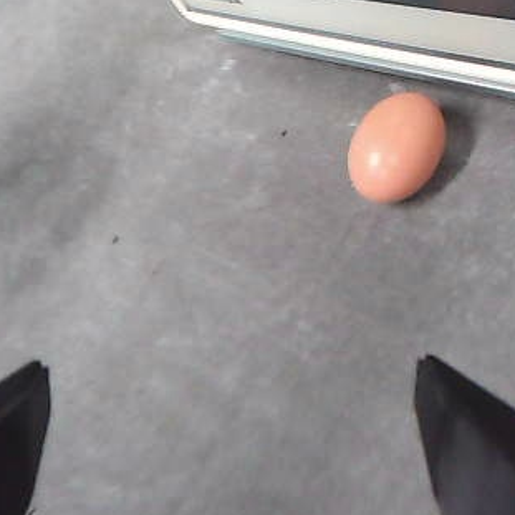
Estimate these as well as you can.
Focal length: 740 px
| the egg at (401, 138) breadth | 43 mm. |
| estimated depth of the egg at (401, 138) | 354 mm. |
